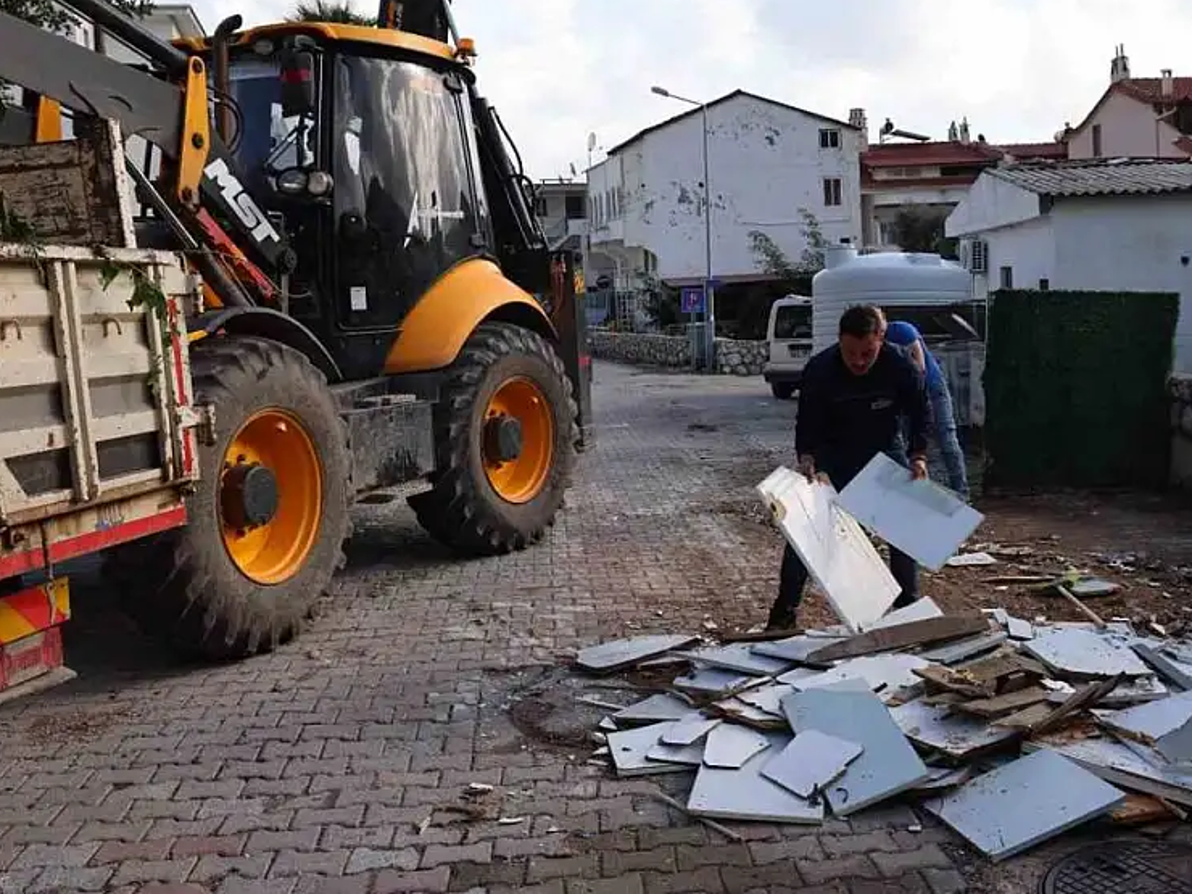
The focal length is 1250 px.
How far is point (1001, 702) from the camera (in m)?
4.523
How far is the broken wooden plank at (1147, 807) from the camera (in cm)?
389.5
